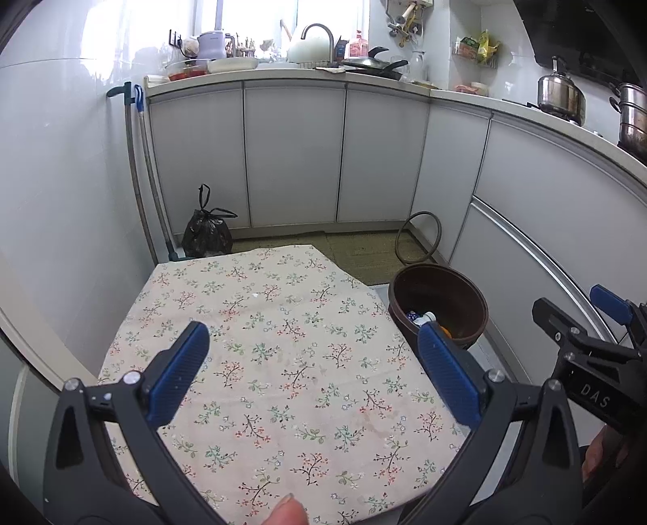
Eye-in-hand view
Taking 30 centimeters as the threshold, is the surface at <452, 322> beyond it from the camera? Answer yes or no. Yes
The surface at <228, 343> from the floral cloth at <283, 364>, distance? Approximately 11.6 centimeters.
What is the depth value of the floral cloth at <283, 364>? I'd say 41.0 centimeters.
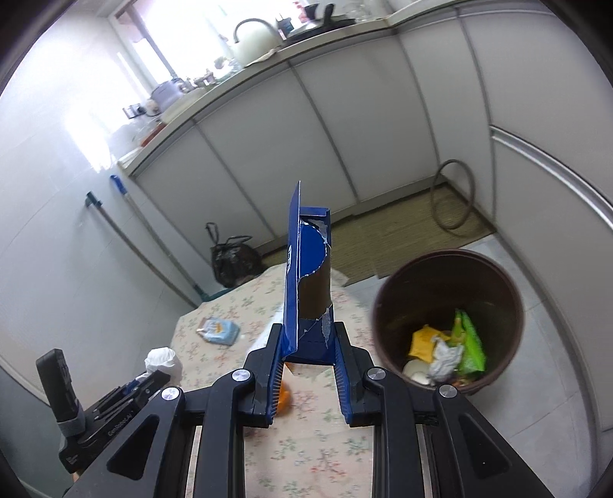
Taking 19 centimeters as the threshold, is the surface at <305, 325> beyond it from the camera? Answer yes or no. No
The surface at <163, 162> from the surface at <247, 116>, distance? Approximately 39.5 centimeters.
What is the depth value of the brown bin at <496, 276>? I'd say 31.0 centimeters.
